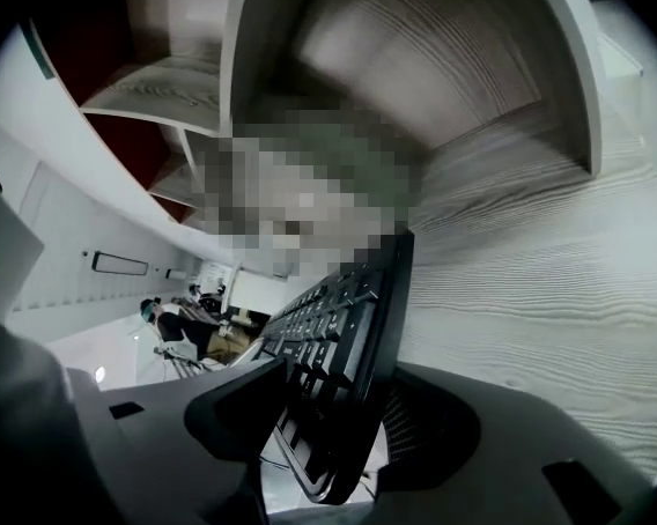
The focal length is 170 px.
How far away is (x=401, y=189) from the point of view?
0.870 ft

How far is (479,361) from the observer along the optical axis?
0.11m

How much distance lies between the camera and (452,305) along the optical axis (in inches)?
6.12

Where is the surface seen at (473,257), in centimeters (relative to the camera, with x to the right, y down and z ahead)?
(14.9, -0.7, 14.9)

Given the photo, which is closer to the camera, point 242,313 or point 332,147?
point 332,147

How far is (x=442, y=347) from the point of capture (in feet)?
0.49

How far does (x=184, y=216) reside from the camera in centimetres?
62.8

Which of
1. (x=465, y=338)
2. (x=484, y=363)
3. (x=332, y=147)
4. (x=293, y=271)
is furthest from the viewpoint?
(x=293, y=271)

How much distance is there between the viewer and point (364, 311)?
0.258ft

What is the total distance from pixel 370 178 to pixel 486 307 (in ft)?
0.71

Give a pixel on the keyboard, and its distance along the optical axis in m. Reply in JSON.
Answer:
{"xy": [342, 346], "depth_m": 0.076}

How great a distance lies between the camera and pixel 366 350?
2.69 inches

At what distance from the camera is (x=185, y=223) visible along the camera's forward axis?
0.64 metres

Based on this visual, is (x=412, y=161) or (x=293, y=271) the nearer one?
(x=412, y=161)

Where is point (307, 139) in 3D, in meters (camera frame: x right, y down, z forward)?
(-0.029, -0.161, 0.205)

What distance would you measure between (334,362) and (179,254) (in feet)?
15.56

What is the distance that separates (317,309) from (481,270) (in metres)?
0.16

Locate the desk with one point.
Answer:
(523, 288)

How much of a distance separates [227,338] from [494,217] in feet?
7.17
